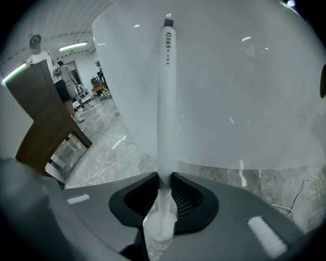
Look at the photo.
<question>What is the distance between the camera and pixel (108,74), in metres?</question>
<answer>Approximately 0.174 m</answer>
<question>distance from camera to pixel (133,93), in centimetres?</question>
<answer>Approximately 19.3 cm</answer>
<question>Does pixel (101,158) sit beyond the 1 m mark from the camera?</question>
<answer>No</answer>
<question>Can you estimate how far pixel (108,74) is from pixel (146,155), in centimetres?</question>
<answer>Approximately 37.6 cm</answer>
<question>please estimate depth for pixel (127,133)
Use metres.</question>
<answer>Approximately 0.578 m</answer>
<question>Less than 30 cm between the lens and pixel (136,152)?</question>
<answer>No</answer>
